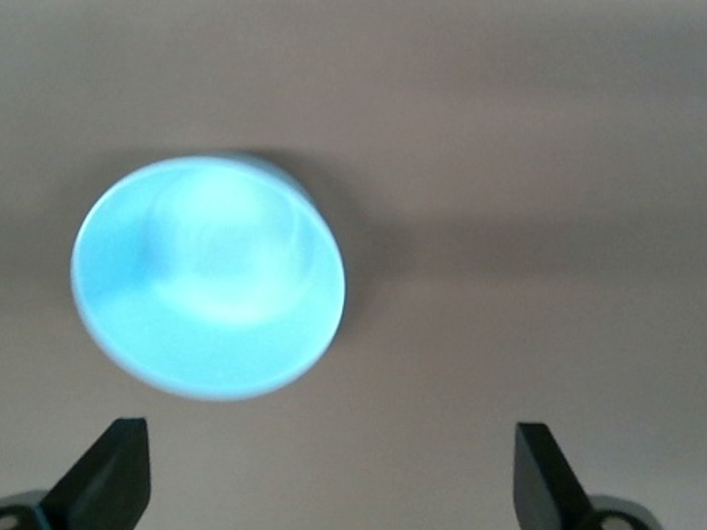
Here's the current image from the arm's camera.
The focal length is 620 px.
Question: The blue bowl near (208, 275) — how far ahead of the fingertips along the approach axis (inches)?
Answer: 6.3 in

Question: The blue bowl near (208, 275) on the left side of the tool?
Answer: yes

